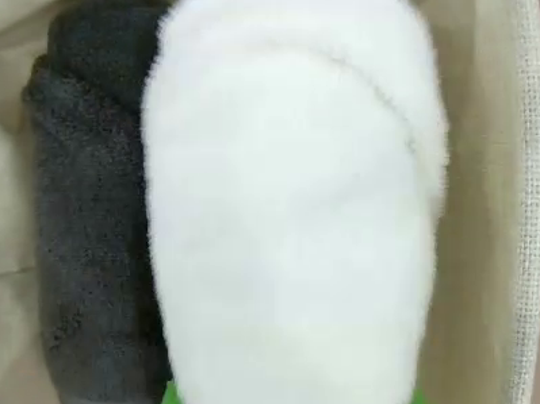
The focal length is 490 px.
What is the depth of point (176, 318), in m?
0.118
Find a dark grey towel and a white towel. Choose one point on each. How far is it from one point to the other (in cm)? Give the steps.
Dark grey towel: pixel (104, 346), depth ~ 18.5 cm
White towel: pixel (294, 123), depth ~ 9.9 cm
Offset across the image ~ 9.6 cm
Depth offset = 18.5 - 9.9 = 8.6 cm
Straight-line distance = sqrt(offset across the image**2 + depth offset**2) = sqrt(9.6**2 + 8.6**2) = 12.9 cm
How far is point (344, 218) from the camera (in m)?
0.104
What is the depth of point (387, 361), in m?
0.113
